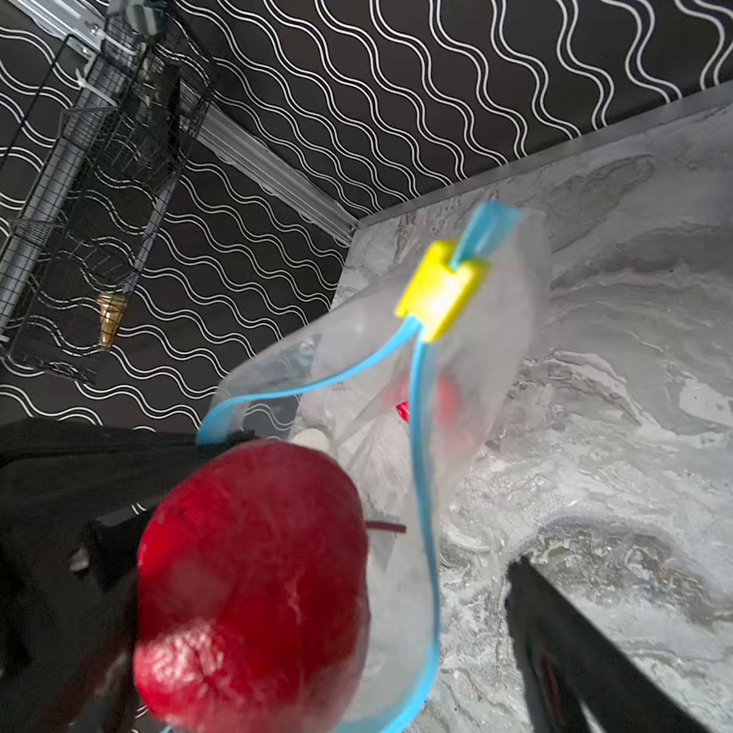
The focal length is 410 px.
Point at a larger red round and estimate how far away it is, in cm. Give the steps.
Location: (255, 590)
Endpoints: (137, 586), (367, 586)
Size in the image = 367 − 137 = 230 px
Physical size ≈ 4.8 cm
Distance = focal length × physical size / size in the image = 410 × 4.8 / 230 = 8.6 cm
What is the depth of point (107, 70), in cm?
50.4
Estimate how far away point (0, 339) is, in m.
0.451
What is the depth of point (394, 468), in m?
0.431
